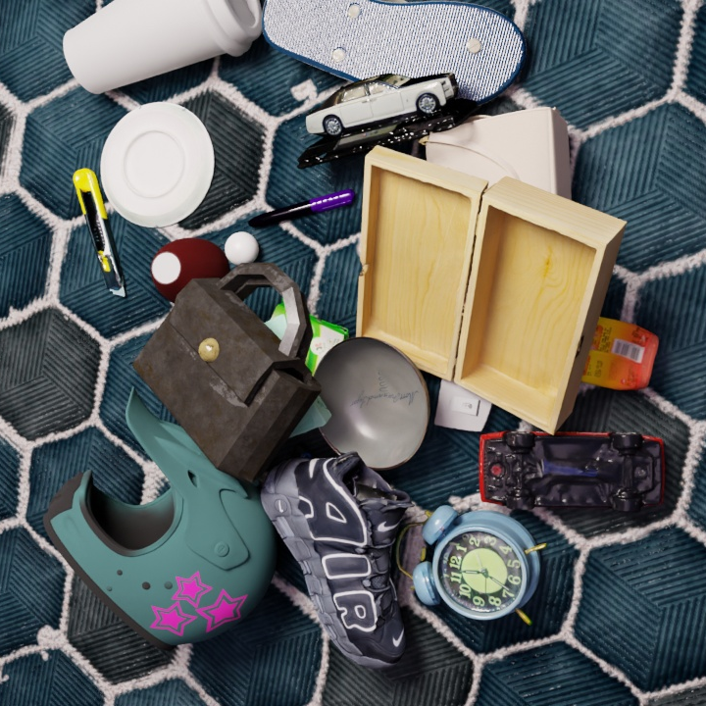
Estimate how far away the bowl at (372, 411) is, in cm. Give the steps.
Edge pixels: (373, 338), (373, 469)
Physical span across the line of sight ≈ 14.6 cm
Apparent span = 469 − 338 = 131 px
Focal length ≈ 900 px
Distance = focal length × physical span / apparent span = 900 × 14.6 / 131 = 100.3 cm
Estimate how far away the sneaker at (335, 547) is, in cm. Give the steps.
Edge pixels: (291, 459), (395, 662)
Physical span across the line of sight ≈ 24.7 cm
Apparent span = √((395 − 291)² + (662 − 459)²) = 228 px
Distance = focal length × physical span / apparent span = 900 × 24.7 / 228 = 97.5 cm
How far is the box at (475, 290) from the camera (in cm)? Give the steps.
Edge pixels: (357, 248), (599, 317)
Physical span across the line of sight ≈ 25.3 cm
Apparent span = √((599 − 357)² + (317 − 248)²) = 252 px
Distance = focal length × physical span / apparent span = 900 × 25.3 / 252 = 90.4 cm
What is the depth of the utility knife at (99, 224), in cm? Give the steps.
Edge pixels: (81, 168), (122, 297)
Physical span across the line of sight ≈ 17.2 cm
Apparent span = √((122 − 81)² + (297 − 168)²) = 135 px
Distance = focal length × physical span / apparent span = 900 × 17.2 / 135 = 114.7 cm
